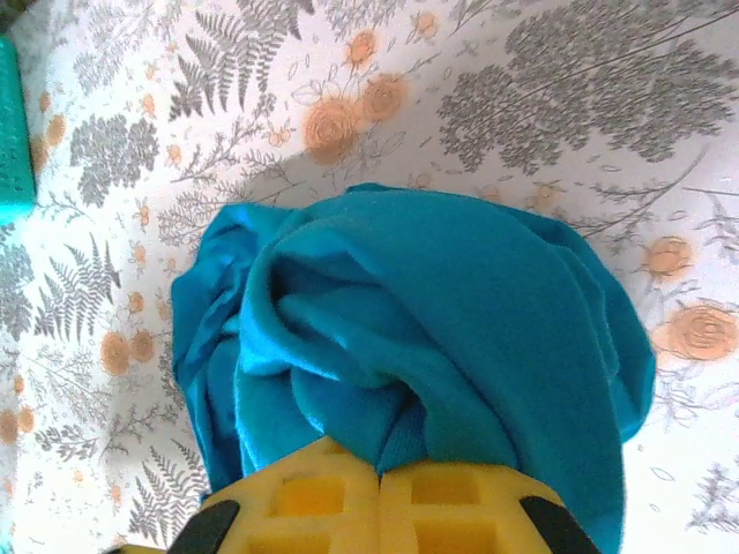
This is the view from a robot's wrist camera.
(1) How do the point at (478, 113) and the point at (88, 82) compare, which is closer to the camera?
Solution: the point at (478, 113)
(2) From where this photo was taken, how far away is the point at (164, 72)?
Solution: approximately 15.0 inches
(3) Does the camera see the point at (17, 231) from a shorter distance than the cloth at (439, 335)?
Solution: no
(4) Give me the direct distance from the cloth at (439, 335) to the point at (478, 113).
Solution: approximately 8.4 inches
(5) Range to the point at (671, 92)?
Solution: approximately 8.6 inches
(6) Now find how far the point at (88, 82) is from the point at (17, 231).
Solution: approximately 7.4 inches
(7) Distance of the point at (635, 218) from the lens?
Solution: approximately 8.9 inches
(8) In this image, is the point at (603, 99) over 13 inches away from the camera?
Solution: no
